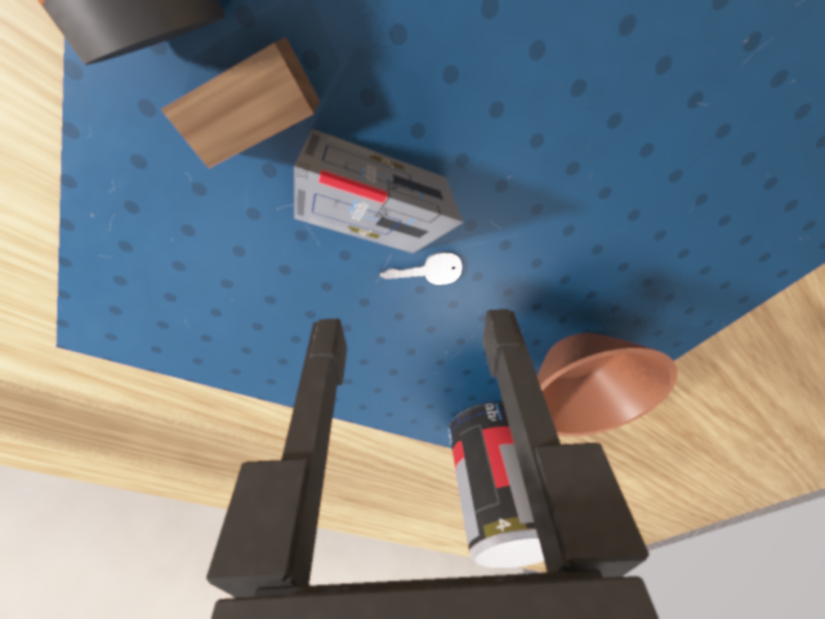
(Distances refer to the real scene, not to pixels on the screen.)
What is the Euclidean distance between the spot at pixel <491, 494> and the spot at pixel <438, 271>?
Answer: 172 millimeters.
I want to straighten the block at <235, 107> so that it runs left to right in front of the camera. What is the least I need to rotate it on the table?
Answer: 23°.
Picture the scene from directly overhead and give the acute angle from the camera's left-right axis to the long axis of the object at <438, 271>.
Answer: 4°.
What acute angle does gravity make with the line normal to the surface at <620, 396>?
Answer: 57°.
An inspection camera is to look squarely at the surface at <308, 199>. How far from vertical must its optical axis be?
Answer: 45°.
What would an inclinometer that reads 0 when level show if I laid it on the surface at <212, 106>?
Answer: 0°.
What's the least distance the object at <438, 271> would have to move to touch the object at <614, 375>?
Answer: 90 millimeters.
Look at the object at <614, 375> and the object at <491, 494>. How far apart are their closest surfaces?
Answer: 21 millimeters.
